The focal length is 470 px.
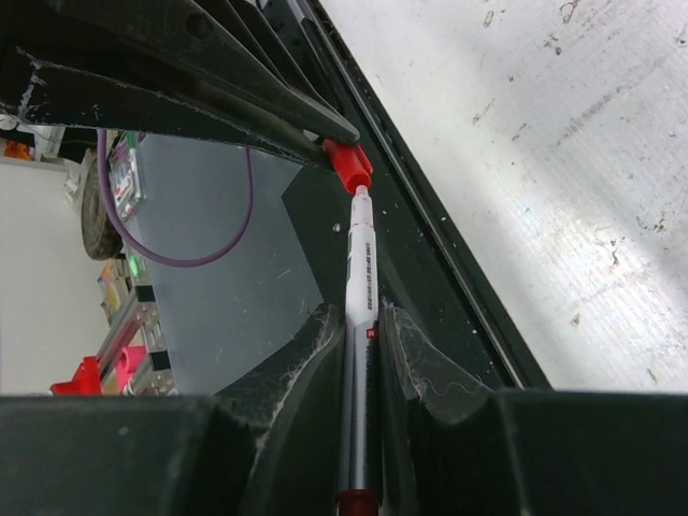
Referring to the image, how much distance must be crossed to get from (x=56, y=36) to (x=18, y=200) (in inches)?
121.55

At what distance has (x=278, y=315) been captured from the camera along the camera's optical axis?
520 millimetres

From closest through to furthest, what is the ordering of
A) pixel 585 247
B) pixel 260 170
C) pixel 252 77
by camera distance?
pixel 252 77
pixel 585 247
pixel 260 170

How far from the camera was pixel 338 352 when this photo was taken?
111 millimetres

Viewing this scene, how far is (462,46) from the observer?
34.7 cm

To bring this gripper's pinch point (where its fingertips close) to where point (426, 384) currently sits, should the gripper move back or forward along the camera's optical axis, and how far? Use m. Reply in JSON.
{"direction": "back", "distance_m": 0.068}

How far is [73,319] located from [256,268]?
2312 millimetres

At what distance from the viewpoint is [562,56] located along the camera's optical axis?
0.289 m

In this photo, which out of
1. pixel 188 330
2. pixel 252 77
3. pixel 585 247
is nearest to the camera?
pixel 252 77

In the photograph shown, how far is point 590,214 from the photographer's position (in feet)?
0.899

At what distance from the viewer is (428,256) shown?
36.8cm

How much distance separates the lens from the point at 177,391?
0.714m

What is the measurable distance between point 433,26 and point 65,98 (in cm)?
30.5

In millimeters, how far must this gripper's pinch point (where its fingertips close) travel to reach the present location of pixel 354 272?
14

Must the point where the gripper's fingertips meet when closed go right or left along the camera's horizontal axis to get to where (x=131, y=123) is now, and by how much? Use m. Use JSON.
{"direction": "left", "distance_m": 0.079}

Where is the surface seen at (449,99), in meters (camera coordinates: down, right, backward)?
(-0.122, 0.082, -0.355)

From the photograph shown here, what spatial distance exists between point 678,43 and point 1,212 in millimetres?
3114

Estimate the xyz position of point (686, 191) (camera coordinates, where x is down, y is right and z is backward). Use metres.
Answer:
(-0.035, 0.183, -0.237)

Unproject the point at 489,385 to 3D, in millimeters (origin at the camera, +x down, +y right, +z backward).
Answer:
(89, 102, -322)

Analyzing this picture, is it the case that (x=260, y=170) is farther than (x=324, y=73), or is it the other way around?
(x=260, y=170)

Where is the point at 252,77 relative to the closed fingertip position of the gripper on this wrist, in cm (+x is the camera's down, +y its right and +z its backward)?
(-8.4, -3.9, -2.3)

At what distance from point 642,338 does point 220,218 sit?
0.505 metres

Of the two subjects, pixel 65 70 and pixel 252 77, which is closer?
pixel 65 70

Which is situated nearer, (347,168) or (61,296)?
(347,168)

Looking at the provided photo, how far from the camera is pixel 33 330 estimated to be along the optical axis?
92.02 inches

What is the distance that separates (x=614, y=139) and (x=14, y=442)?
0.307 meters

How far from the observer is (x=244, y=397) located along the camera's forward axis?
2.96 inches
